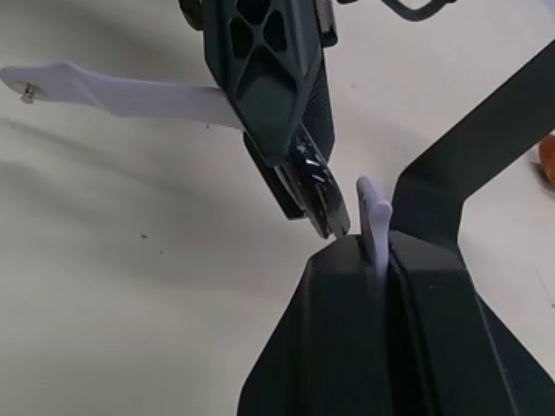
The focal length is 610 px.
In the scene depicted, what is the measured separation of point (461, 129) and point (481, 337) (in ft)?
0.802

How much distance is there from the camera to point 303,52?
0.443ft

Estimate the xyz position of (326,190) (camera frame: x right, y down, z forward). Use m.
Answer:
(0.012, -0.004, 0.141)

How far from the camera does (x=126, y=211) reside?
230mm

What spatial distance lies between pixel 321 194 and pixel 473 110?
0.570 ft

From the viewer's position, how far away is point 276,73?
0.135 meters

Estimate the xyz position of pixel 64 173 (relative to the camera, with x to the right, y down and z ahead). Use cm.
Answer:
(-7.8, -1.3, 22.5)

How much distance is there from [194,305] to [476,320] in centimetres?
16.4

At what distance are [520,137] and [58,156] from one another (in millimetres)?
216

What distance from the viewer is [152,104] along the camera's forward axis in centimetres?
15.7

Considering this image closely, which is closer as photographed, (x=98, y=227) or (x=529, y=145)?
(x=98, y=227)

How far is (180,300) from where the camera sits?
0.220 m

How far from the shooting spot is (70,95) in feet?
0.578

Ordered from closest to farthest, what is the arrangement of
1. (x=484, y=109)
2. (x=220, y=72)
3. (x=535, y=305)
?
(x=220, y=72)
(x=484, y=109)
(x=535, y=305)

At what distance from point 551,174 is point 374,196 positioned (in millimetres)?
418

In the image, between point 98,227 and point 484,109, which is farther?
point 484,109

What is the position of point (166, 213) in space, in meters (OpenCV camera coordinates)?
(-0.043, 0.002, 0.240)

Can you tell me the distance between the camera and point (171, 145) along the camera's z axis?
0.263m

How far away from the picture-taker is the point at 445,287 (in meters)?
0.073

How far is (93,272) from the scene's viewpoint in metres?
0.208

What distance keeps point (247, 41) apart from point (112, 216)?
0.360ft

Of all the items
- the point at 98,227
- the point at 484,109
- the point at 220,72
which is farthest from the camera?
the point at 484,109
